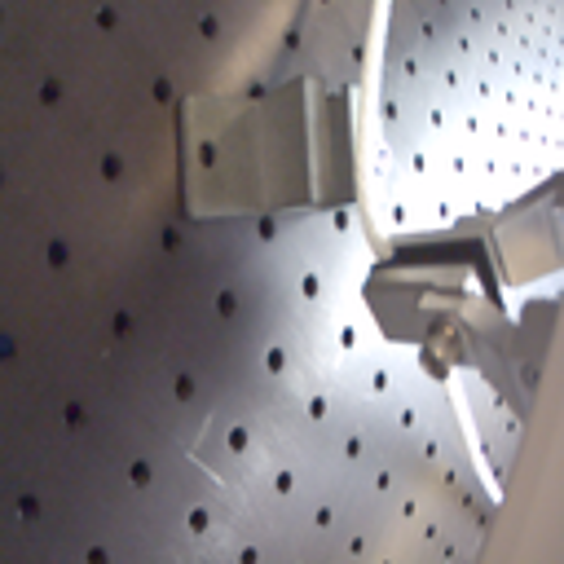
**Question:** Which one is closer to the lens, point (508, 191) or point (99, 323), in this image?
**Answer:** point (99, 323)

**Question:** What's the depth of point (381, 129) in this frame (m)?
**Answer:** approximately 0.185 metres

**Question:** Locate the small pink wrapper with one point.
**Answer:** I don't see any small pink wrapper in this image.

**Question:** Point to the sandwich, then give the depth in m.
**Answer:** I can't answer that: there isn't a sandwich in the photo.

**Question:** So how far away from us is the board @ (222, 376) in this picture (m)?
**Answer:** approximately 0.148 metres

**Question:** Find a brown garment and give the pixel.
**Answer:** I'd need a view that shows the brown garment, and this one doesn't.

